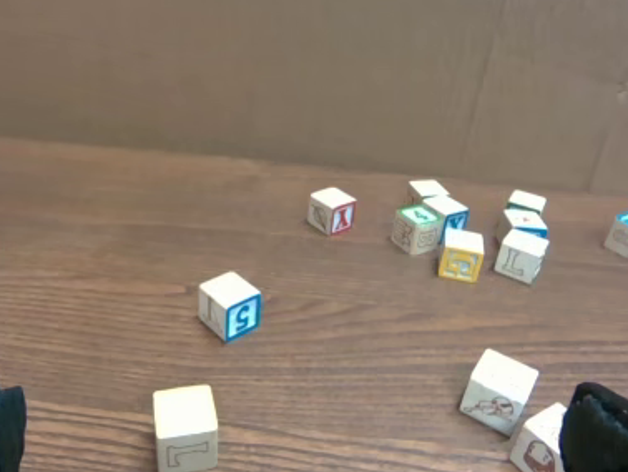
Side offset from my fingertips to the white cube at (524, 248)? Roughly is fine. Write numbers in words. twenty centimetres right
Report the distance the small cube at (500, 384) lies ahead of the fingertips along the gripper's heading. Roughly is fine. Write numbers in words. sixteen centimetres
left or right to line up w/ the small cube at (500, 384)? right
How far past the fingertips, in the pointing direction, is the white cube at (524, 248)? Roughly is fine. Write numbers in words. thirty-one centimetres
